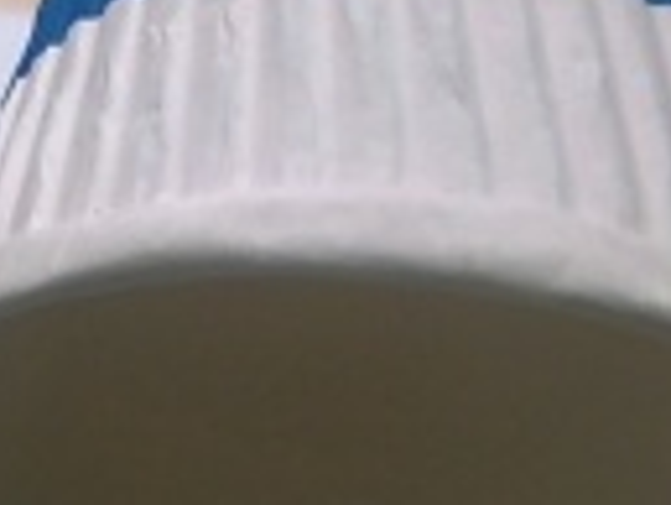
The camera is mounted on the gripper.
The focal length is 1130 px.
(1) Estimate how far from the lens the cup located at (387, 158) is. I need it in mm. Number only.
Solution: 59
(2) Where along the depth axis is point (70, 132), counting from the camera (mm)? Number only.
Solution: 67
(3) Checking: how far is point (616, 70) from my camera right now (mm)? Number only.
Solution: 67
(4) Looking at this photo, what's the depth of point (559, 367) (mm)? Number only.
Solution: 67
(5) Q: distance between point (403, 221) and the cup located at (387, 158) (mm)? Number only.
Solution: 4
